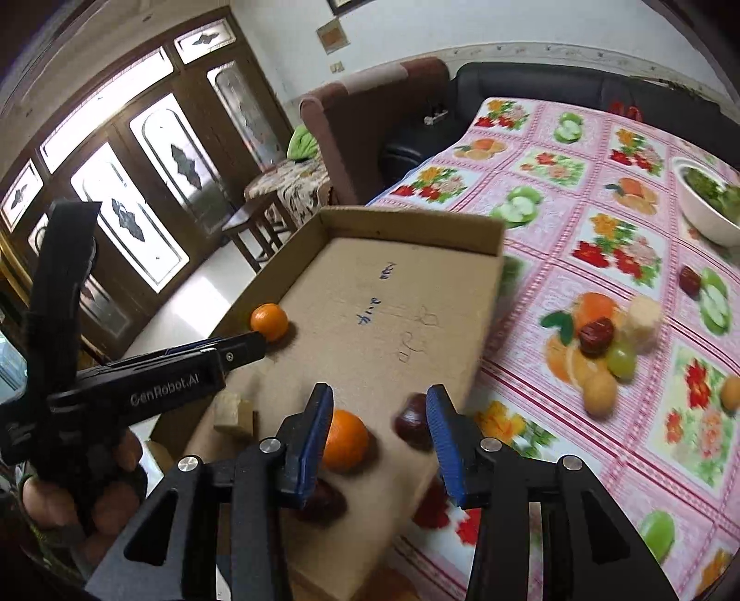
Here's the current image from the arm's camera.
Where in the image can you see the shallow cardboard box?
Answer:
<490, 231>
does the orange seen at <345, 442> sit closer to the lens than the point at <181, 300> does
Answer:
yep
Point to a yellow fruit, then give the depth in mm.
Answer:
<599, 395>, 125 millimetres
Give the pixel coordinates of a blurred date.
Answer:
<413, 421>
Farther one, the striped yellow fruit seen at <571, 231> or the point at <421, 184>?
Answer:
no striped yellow fruit visible
